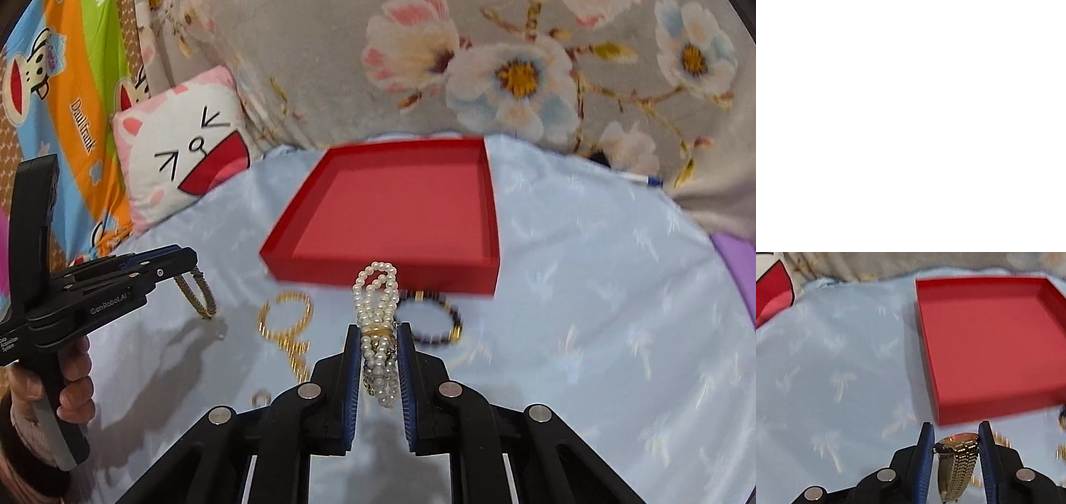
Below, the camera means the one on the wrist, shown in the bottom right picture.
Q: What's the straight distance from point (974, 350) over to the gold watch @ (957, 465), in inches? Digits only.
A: 9.3
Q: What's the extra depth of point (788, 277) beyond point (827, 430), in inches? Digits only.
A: 7.4
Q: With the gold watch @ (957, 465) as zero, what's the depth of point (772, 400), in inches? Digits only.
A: 7.0
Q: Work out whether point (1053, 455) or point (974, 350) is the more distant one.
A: point (974, 350)
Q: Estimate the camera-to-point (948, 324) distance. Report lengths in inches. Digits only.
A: 14.5
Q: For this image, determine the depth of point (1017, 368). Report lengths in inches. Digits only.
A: 11.8
